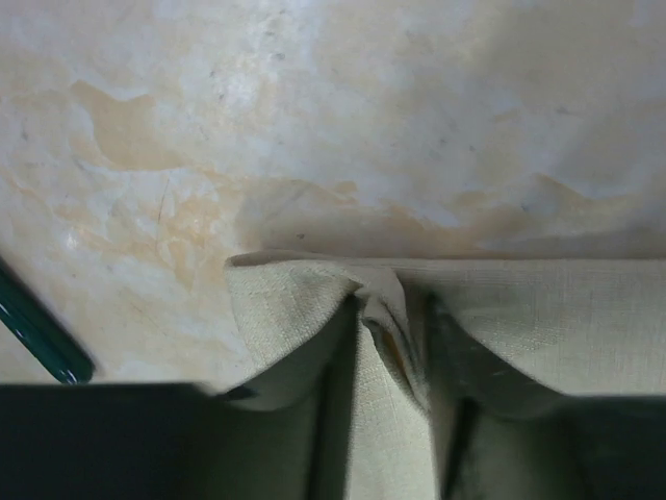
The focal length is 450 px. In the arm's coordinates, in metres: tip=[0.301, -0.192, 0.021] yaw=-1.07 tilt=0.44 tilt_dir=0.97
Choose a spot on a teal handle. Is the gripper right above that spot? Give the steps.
Teal handle: pixel (22, 313)
Where the gripper would land: (392, 308)
Offset right in the image: about -0.174 m
Offset up in the image: about -0.034 m
Image right, in the arm's axes = (cos(yaw), sin(yaw)) = (cos(-1.07), sin(-1.07)) = (0.480, -0.877)
Image up, in the arm's axes = (-sin(yaw), cos(yaw)) = (0.877, 0.480)
Move = offset right * image right + offset up * image up = -0.174 * (0.480, -0.877) + (-0.034) * (0.877, 0.480) = (-0.113, 0.136) m
Goal = tip + move = (0.301, -0.192) + (-0.113, 0.136) = (0.188, -0.056) m
Length of the move = sqrt((-0.113)^2 + 0.136^2) = 0.177 m
Lined up (within 0.02 m)? 0.177 >= 0.02, so no
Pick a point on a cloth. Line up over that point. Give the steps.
Cloth: pixel (610, 327)
Where the gripper would land: (392, 308)
Offset right in the image: about 0.066 m
Offset up in the image: about 0.006 m, after correcting for the viewing angle (in raw pixels, the point is below the landing spot)
Image right, in the arm's axes = (cos(yaw), sin(yaw)) = (cos(-1.07), sin(-1.07)) = (0.480, -0.877)
Image up, in the arm's axes = (-sin(yaw), cos(yaw)) = (0.877, 0.480)
Move = offset right * image right + offset up * image up = 0.066 * (0.480, -0.877) + 0.006 * (0.877, 0.480) = (0.037, -0.055) m
Goal = tip + move = (0.301, -0.192) + (0.037, -0.055) = (0.338, -0.247) m
Length of the move = sqrt(0.037^2 + (-0.055)^2) = 0.066 m
Lined up before the move (within 0.02 m)? 0.066 >= 0.02, so no
